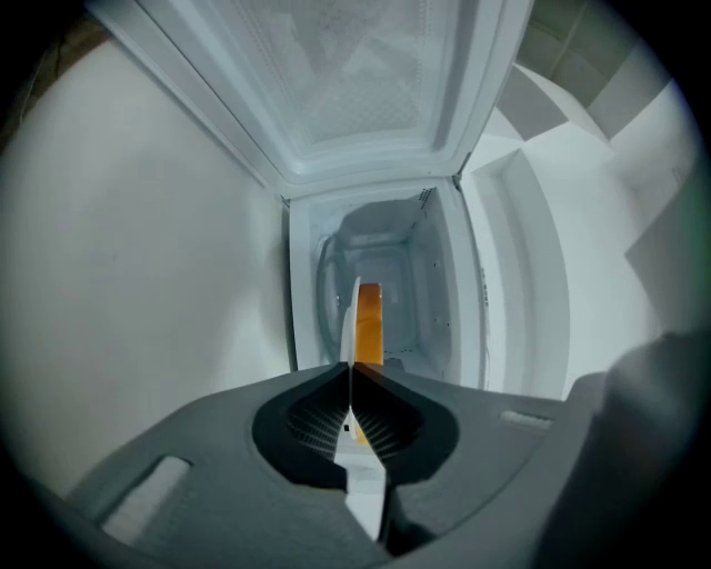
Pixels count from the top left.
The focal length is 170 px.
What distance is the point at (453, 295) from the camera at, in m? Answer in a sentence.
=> Along the camera's viewing axis, the point at (453, 295) is 0.193 m out.
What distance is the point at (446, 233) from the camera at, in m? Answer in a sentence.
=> Along the camera's viewing axis, the point at (446, 233) is 0.197 m out.
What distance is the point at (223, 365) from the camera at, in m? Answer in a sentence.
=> Along the camera's viewing axis, the point at (223, 365) is 0.115 m out.
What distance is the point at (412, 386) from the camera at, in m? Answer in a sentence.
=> Along the camera's viewing axis, the point at (412, 386) is 0.074 m out.
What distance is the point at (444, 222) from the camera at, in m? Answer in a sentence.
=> Along the camera's viewing axis, the point at (444, 222) is 0.194 m out.
